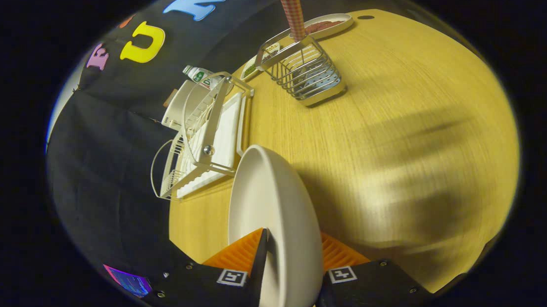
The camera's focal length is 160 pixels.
Input: Determine whether pixel <396, 159> is positioned farther from the camera than pixel <284, 117>.
Output: no
Input: Need to know if pixel <224, 84> is further from the camera than the wooden table at <410, 105>.
Output: yes
Input: Say the depth of pixel <251, 143>. Spell it out.
Output: eleven inches
Input: Report the depth value at pixel <177, 243>. Spell it out.
Output: seventeen inches
Input: Identify whichever of pixel <201, 78> and pixel <372, 186> lies farther from the camera.
Output: pixel <201, 78>
